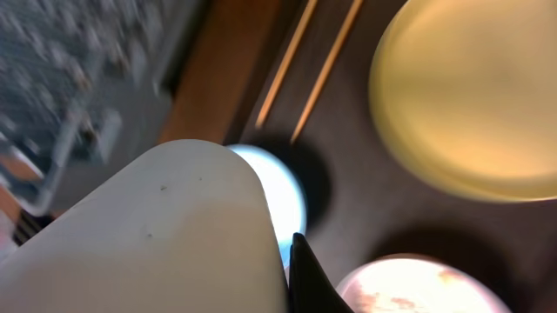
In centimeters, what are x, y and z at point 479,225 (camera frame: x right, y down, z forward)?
(16.4, 5.7, 22.5)

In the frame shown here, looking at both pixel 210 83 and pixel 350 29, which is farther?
pixel 210 83

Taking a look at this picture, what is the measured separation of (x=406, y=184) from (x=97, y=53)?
0.300 metres

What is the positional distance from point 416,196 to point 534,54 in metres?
0.138

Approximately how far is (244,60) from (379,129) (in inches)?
6.32

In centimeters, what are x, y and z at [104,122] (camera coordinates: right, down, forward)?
(-17.6, -3.4, 28.9)

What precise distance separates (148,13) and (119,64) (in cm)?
5.6

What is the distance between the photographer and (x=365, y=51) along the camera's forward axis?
0.259 metres

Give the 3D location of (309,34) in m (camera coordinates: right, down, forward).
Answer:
(0.033, -0.120, 0.279)

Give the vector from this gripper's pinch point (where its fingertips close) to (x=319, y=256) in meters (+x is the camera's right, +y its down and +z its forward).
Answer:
(0.043, 0.064, 0.180)

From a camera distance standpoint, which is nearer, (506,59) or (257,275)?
(257,275)

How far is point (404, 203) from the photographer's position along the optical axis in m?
0.247

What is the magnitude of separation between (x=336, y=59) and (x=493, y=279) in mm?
227

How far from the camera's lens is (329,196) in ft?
0.892

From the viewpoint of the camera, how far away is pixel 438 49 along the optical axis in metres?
0.235

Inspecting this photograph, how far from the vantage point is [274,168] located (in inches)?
9.73

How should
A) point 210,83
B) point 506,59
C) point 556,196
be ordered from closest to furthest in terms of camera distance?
point 556,196 → point 506,59 → point 210,83

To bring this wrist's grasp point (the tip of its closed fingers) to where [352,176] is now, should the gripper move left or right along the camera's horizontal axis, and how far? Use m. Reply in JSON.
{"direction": "right", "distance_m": 0.071}

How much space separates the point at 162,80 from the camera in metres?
0.319

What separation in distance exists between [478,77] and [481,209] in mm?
106

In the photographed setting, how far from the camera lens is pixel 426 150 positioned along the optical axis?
23.8 centimetres

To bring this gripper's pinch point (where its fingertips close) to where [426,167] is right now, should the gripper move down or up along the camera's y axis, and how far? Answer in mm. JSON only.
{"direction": "up", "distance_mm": 25}

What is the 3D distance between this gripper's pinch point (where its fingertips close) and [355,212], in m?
0.184

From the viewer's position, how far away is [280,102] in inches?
11.46

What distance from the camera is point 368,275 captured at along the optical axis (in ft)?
0.792

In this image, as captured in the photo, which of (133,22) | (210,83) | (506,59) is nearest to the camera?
(506,59)

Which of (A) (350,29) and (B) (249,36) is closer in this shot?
(A) (350,29)
